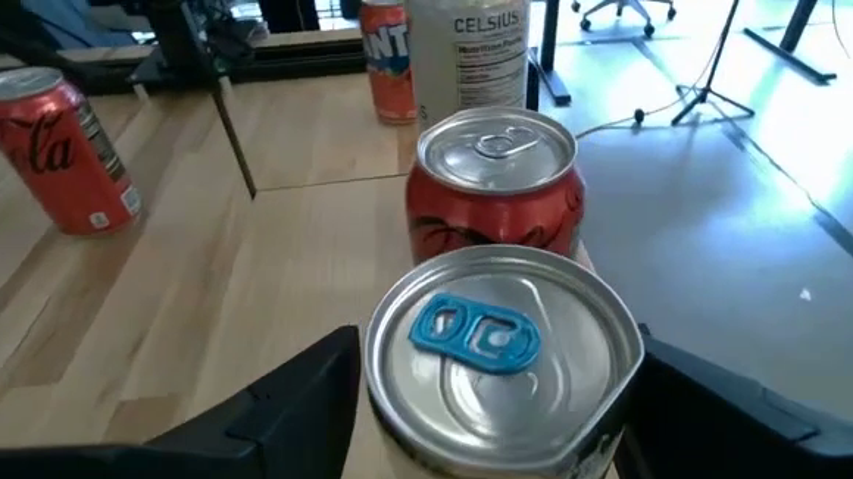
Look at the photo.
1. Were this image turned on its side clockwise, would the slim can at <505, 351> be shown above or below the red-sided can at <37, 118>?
Below.
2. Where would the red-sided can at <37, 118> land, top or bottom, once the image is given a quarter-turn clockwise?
Top.
